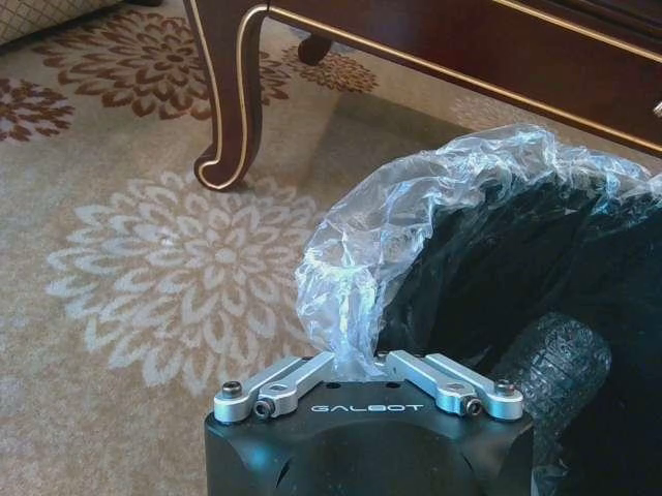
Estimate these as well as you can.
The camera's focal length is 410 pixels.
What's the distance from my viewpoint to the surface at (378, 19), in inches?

The surface at (378, 19) sits about 19.5 in away.

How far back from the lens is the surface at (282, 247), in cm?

68.7 cm.

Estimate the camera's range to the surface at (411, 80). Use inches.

Approximately 55.0 in.

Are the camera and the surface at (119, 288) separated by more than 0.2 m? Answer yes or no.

Yes.

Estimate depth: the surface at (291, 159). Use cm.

The depth is 86.6 cm.

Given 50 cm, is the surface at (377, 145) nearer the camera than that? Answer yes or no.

No.

